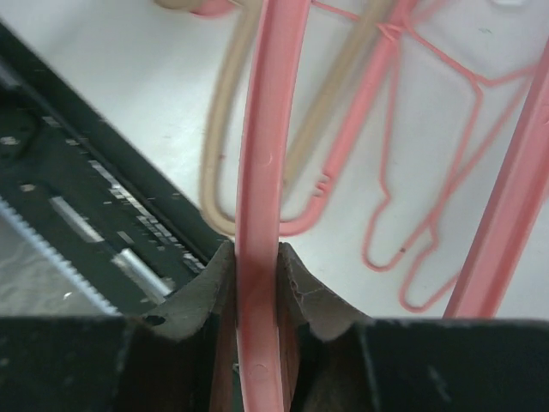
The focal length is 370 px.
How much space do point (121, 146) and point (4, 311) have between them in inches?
10.05

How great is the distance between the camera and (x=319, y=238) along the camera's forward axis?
1.261 feet

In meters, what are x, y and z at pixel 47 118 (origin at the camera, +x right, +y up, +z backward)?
(-0.248, 0.096, -0.394)

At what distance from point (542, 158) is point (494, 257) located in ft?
0.129

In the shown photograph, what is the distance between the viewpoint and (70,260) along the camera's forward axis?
0.415 metres

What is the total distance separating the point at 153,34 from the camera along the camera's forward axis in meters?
0.367

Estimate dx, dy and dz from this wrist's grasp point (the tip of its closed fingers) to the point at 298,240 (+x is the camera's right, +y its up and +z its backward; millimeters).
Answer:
(31, -19, -238)

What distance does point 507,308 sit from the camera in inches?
14.79

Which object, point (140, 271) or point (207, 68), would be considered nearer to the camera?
point (207, 68)

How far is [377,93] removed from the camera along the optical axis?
1.162 ft

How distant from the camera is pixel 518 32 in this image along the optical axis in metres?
0.335

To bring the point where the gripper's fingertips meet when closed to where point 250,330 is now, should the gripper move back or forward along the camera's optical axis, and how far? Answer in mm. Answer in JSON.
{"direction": "back", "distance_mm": 19}

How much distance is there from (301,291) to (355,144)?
291 millimetres

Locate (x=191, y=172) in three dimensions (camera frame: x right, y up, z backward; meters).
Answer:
(-0.087, 0.035, -0.387)

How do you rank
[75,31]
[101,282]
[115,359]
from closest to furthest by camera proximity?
[115,359] → [75,31] → [101,282]

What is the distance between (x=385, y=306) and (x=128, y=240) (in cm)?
28.6

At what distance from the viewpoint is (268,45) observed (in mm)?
121

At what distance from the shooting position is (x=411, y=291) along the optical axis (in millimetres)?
383

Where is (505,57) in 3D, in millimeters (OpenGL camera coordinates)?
(207, 133, -339)

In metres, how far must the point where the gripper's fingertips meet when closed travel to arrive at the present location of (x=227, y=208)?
0.245

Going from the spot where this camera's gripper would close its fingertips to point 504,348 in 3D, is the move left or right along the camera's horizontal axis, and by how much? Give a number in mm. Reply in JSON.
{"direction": "right", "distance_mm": 28}

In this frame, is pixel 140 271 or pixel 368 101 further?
pixel 140 271

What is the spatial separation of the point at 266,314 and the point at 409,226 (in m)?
0.278

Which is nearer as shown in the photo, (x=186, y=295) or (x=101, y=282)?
(x=186, y=295)

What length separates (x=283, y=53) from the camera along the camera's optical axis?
12.1 centimetres

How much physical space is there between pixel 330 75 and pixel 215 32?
0.120 m

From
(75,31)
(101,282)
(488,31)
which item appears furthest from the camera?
(101,282)
